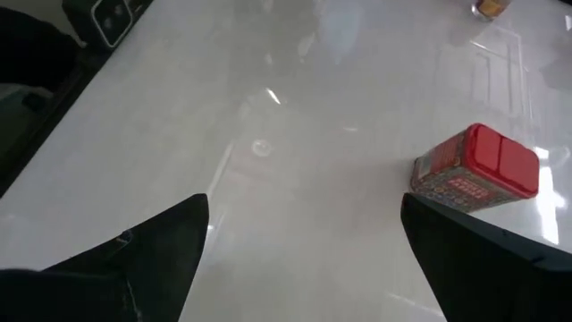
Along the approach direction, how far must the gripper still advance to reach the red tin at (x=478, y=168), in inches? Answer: 4.6 inches
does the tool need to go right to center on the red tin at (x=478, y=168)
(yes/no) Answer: yes
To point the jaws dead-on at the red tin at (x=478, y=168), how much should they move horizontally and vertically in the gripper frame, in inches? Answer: right by 5.6 inches, then down by 1.2 inches
